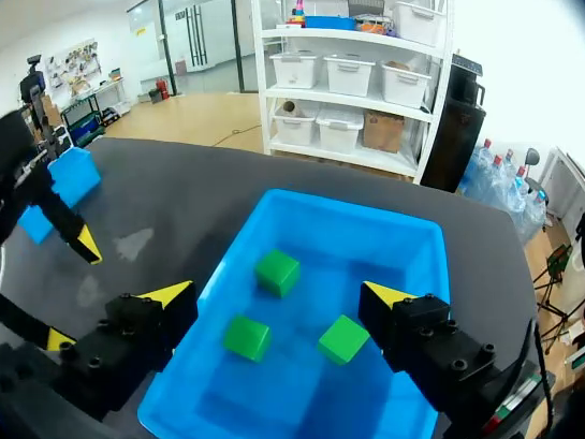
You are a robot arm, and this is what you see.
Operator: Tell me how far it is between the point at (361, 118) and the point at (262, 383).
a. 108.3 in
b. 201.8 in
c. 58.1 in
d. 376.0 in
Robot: c
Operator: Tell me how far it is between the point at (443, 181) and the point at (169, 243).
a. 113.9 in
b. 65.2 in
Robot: b
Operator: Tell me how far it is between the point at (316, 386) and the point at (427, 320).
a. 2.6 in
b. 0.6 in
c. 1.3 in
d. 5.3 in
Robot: d
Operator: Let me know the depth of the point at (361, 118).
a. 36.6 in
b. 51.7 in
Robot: b
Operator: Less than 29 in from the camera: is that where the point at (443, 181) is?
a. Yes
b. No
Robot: b
